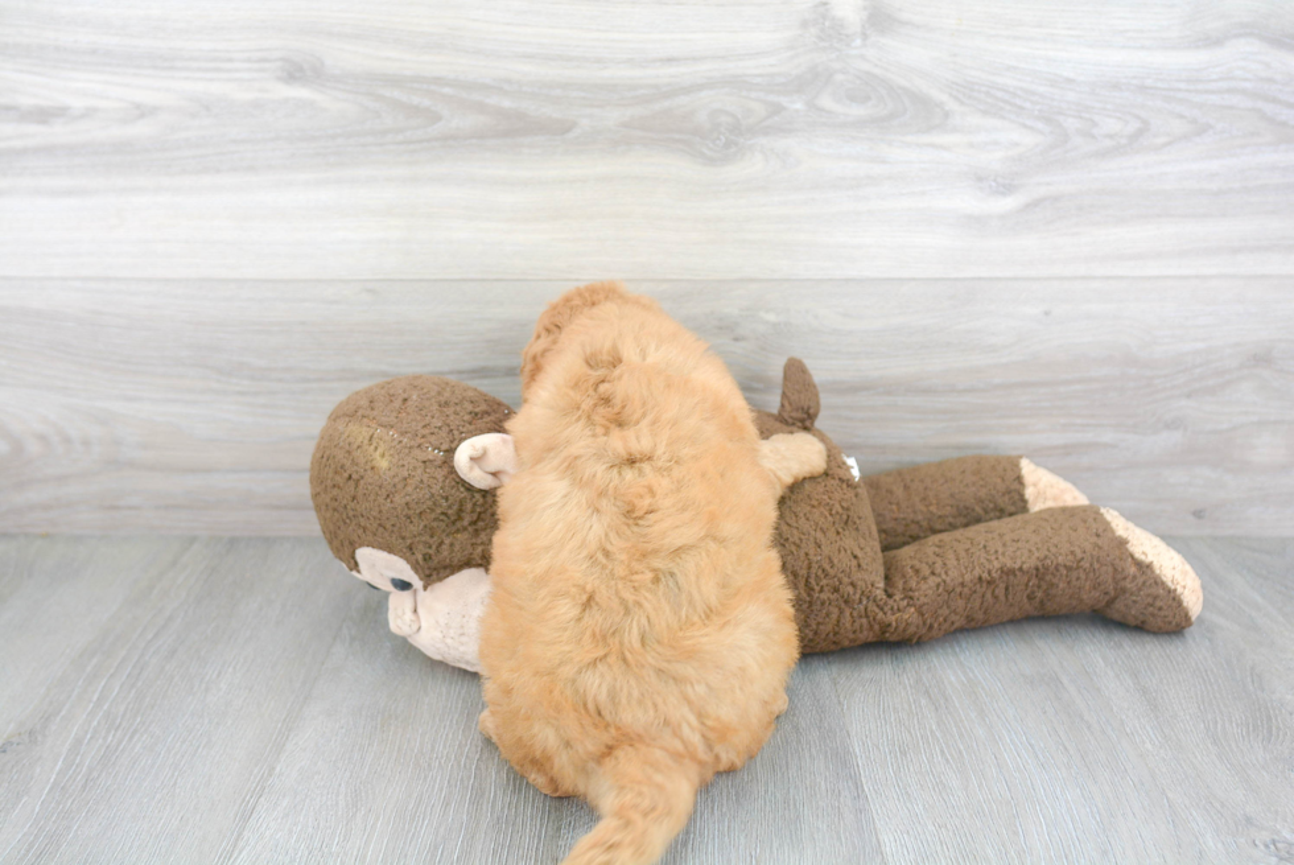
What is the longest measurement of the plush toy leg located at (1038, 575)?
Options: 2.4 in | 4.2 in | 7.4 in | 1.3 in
7.4 in

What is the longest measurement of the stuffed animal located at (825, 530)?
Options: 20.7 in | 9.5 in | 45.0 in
20.7 in

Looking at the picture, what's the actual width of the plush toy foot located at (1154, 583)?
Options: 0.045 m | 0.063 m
0.063 m

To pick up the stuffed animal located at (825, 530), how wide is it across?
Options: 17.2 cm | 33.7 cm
17.2 cm

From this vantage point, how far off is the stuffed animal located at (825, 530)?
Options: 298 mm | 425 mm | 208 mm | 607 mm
607 mm

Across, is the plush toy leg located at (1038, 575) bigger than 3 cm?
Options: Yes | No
Yes

